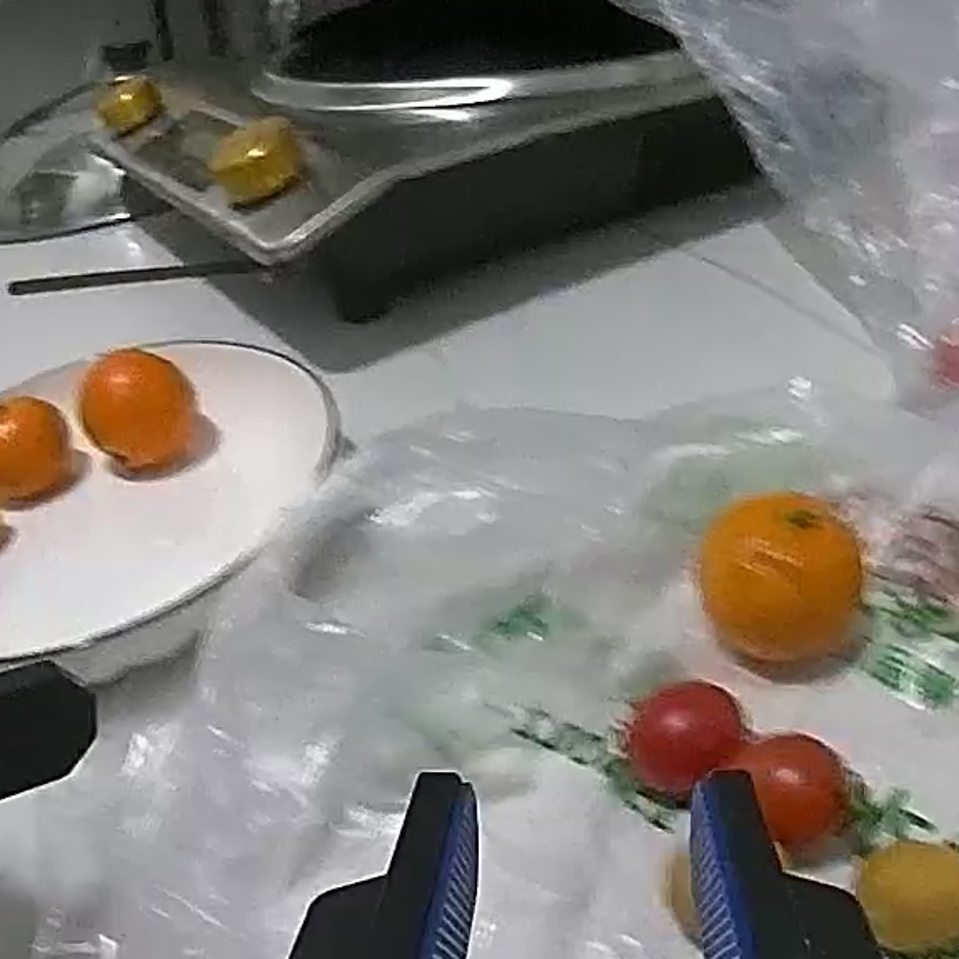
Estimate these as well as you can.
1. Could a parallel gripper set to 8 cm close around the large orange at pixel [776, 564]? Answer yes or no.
Yes.
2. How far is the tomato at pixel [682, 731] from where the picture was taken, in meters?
0.227 m.
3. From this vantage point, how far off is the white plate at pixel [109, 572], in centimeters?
30.6 cm.
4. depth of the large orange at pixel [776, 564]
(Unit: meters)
0.250 m.
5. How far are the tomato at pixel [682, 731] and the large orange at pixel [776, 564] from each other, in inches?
2.0 in.
